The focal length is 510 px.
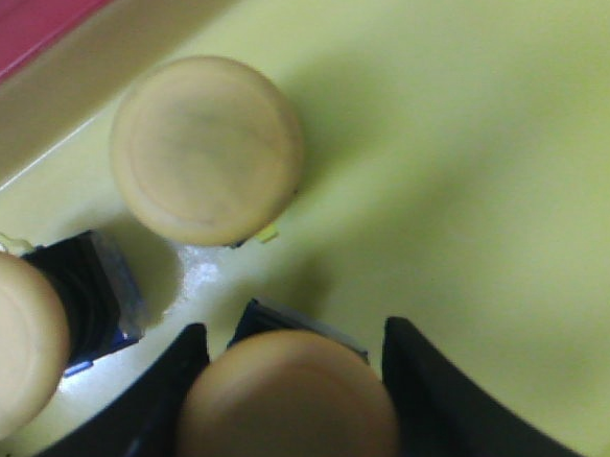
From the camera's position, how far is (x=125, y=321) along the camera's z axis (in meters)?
0.155

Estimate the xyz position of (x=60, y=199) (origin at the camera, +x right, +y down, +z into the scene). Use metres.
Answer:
(-0.082, -0.010, 0.171)

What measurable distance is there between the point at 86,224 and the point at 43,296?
0.248ft

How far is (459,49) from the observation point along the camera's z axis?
0.594 feet

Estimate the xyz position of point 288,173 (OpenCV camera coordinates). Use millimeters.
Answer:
(-3, -11, 105)

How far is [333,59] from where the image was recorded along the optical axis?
178 mm

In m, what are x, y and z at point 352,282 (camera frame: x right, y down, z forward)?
(0.016, 0.018, 0.177)

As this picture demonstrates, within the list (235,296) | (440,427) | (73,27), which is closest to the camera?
(440,427)

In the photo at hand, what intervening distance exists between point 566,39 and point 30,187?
7.51 inches

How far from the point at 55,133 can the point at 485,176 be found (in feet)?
0.477

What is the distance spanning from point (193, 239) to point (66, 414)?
106 millimetres

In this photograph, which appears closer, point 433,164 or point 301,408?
point 301,408

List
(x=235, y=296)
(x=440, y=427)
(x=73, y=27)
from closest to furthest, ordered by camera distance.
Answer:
1. (x=440, y=427)
2. (x=73, y=27)
3. (x=235, y=296)

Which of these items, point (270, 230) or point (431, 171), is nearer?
point (270, 230)

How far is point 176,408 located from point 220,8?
0.137 metres

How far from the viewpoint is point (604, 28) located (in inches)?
7.25

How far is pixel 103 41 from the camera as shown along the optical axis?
154 mm

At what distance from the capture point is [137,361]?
6.79 inches

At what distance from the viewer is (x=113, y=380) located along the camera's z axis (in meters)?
0.172

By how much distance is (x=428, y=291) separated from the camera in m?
0.179

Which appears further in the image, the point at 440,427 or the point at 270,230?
the point at 270,230

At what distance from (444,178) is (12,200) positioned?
14.6 centimetres

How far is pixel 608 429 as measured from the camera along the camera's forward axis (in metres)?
0.181
